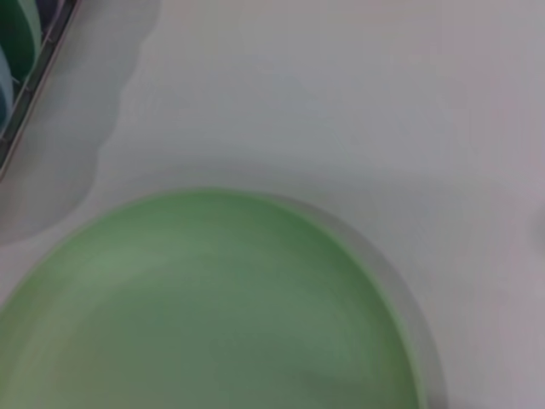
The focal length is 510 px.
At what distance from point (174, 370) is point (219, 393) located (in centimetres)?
2.5

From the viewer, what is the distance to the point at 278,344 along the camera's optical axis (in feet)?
0.784

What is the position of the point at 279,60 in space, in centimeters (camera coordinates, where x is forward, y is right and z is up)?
(30.0, 0.1, 8.4)

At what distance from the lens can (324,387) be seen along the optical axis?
229mm

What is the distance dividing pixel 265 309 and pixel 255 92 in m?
0.125

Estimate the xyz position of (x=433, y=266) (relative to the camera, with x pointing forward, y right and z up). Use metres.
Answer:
(0.239, 0.071, -0.028)

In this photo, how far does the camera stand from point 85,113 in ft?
1.038

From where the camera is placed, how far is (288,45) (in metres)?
0.303

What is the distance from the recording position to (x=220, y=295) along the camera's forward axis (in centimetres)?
25.2

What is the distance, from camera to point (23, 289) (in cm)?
25.4

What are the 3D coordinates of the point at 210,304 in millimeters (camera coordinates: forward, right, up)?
(252, -33, -48)

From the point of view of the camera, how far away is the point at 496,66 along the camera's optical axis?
10.63 inches

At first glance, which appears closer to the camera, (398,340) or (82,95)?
(398,340)

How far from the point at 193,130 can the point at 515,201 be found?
172mm

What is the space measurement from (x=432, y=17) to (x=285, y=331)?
189 mm

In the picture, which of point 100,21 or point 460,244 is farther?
point 100,21

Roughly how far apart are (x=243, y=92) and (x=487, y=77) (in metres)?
0.131

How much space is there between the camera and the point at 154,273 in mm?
262

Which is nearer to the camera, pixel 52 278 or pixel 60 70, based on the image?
pixel 52 278

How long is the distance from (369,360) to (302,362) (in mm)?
30

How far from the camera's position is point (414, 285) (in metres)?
0.238
